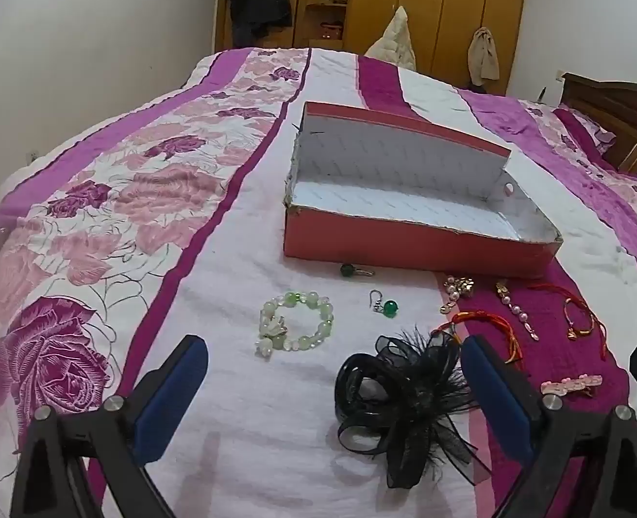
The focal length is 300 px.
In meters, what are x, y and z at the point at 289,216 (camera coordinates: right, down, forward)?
(-0.021, -0.030, 0.210)

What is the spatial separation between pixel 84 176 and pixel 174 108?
37.2cm

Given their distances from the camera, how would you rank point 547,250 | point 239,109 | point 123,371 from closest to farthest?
point 123,371
point 547,250
point 239,109

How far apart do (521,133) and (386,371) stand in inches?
49.14

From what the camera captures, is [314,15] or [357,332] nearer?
[357,332]

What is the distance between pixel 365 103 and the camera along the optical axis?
0.800 m

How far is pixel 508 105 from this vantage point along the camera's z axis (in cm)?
105.7

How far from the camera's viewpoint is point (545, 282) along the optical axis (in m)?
0.245

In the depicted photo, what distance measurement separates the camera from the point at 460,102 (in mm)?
988

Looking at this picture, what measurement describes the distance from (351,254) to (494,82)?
2.929 metres

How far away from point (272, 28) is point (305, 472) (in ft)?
10.869

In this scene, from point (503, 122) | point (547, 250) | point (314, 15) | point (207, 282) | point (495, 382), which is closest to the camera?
point (495, 382)

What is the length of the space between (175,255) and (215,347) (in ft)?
0.306

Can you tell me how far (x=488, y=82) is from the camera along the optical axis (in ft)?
6.780

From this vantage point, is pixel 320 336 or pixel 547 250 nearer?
pixel 320 336

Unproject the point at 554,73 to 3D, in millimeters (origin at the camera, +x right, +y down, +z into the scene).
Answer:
(1766, -1407, 1383)

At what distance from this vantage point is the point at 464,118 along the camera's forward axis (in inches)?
35.19

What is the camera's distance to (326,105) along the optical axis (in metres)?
0.295

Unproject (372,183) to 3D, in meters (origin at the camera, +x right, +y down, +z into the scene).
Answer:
(0.065, -0.091, 0.349)

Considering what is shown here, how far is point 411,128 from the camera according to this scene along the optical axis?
31.1cm

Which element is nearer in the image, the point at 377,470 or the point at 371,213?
the point at 377,470

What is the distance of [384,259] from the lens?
0.760 ft

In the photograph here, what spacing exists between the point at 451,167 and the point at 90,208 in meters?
0.440
